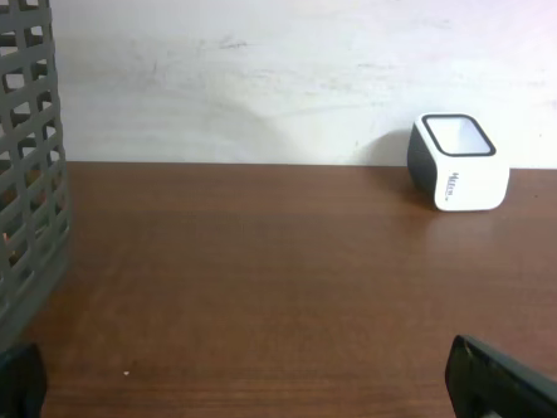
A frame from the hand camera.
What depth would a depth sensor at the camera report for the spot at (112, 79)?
56.3 centimetres

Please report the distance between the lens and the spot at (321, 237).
45.3 centimetres

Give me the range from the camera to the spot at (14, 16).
23.4 centimetres

